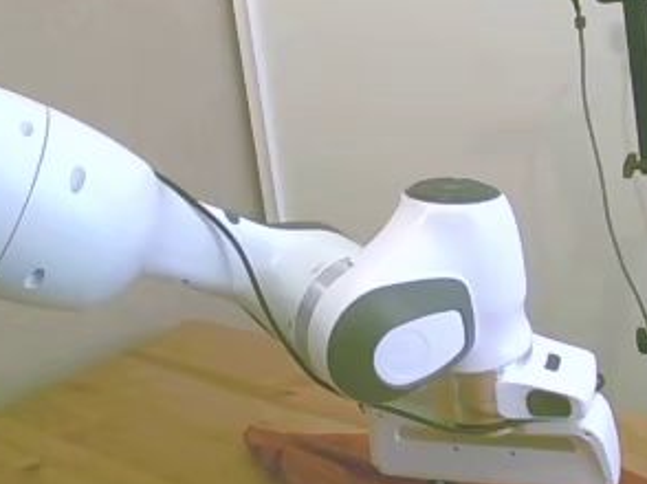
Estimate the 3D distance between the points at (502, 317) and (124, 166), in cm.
29.2
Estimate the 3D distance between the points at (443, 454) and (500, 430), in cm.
6.3
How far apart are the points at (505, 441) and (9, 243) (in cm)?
40.9
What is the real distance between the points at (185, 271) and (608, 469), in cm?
34.1
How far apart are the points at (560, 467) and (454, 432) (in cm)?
8.3
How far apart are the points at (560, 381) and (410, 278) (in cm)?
14.8
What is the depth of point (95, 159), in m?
0.462
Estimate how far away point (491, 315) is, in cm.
61.5
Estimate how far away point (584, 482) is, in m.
0.665
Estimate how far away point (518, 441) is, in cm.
67.5
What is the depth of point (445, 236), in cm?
59.2
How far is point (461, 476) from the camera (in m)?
0.707
